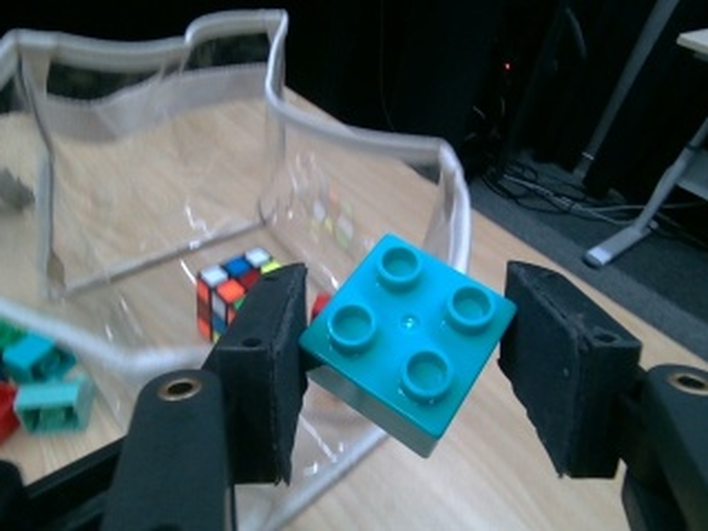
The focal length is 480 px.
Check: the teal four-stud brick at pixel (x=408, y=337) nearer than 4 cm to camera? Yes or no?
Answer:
no
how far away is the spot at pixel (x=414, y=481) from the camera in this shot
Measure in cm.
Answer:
roughly 31.0 cm
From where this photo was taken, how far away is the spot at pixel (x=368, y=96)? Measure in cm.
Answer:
roughly 179.8 cm
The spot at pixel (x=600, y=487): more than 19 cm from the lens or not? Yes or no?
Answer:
yes
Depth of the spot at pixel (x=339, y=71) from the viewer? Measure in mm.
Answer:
roughly 1674 mm
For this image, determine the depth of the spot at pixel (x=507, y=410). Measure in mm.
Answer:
roughly 364 mm
